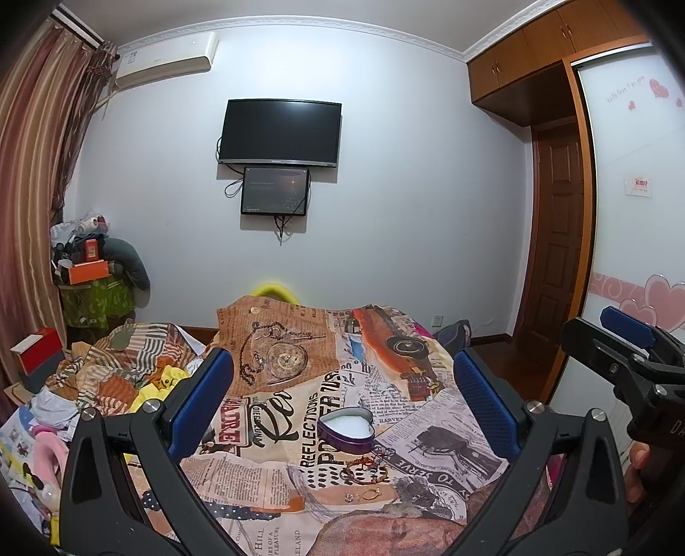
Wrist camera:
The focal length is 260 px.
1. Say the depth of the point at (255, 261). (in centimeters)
159.4 cm.
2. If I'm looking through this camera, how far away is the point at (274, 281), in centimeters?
164.3 cm.
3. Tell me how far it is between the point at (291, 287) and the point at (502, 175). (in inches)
75.0 in.
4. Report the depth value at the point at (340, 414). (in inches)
17.4 in.
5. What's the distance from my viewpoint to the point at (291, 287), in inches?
65.8 in.
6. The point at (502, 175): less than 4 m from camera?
Yes.
